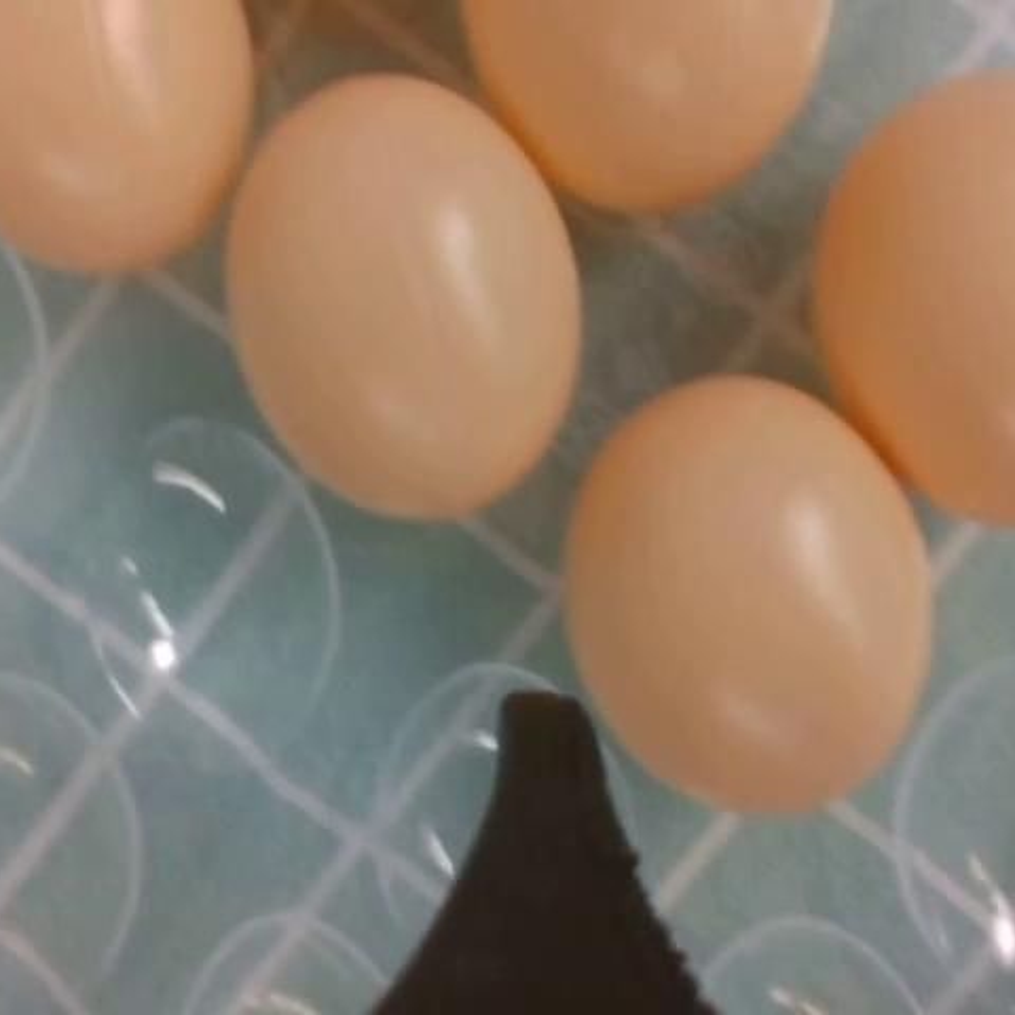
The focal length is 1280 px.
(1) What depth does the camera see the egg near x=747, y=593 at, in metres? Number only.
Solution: 0.153
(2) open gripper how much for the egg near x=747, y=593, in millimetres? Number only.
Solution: 44
